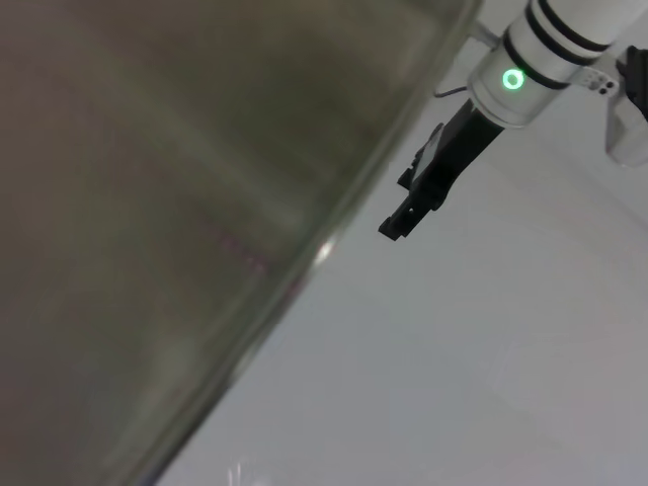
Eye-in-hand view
### Range to the point at (629, 325) in centimeters? Reply in plain English.
Depth: 81.2 cm.

### Would you say the point at (225, 470) lies more than 50 cm from where the camera is? (yes/no)
Yes.

### Distance from the point at (629, 325) to the point at (225, 470) in centimeters? Reply in plain English.
Looks like 54.4 cm.

### Distance of the point at (372, 334) relative to the point at (633, 129) in centimeters? Reply in plain English.
roughly 38.3 cm

### Compute the norm of the vector from the point at (539, 425) to the point at (432, 354). In centimeters, please. Reply in plain English.
Estimated: 15.4 cm.

